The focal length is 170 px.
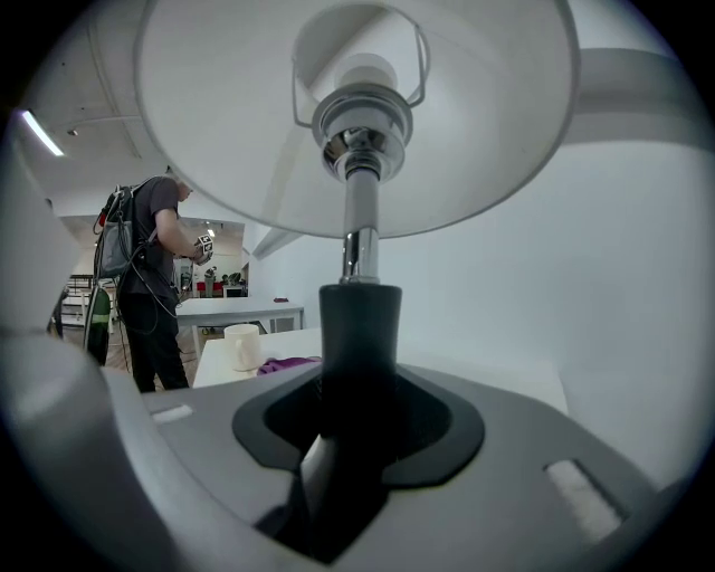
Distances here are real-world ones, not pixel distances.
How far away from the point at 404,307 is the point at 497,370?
31.6 centimetres

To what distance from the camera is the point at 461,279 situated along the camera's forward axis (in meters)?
0.394

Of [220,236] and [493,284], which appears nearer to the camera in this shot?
[493,284]

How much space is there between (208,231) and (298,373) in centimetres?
534.9

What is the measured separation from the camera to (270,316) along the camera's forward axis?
108.8cm

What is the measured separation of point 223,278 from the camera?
387.7 centimetres

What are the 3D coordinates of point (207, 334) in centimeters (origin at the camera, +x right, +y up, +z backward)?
(-257.3, -89.2, -216.6)

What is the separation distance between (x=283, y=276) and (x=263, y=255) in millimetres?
1358

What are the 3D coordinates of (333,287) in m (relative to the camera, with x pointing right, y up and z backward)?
(-0.011, -0.003, -0.069)

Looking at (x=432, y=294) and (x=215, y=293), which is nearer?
(x=432, y=294)

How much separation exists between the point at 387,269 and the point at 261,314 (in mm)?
933

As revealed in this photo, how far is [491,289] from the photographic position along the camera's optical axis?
1.108 ft

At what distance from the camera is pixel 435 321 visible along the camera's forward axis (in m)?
0.450

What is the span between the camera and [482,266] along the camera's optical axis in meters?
0.355

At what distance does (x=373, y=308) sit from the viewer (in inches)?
2.62

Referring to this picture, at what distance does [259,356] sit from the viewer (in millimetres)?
340

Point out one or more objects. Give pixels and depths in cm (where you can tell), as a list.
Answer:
- shade (225, 113)
- cup (242, 348): 29.5 cm
- cloth (288, 365)
- counter (492, 374): 30.6 cm
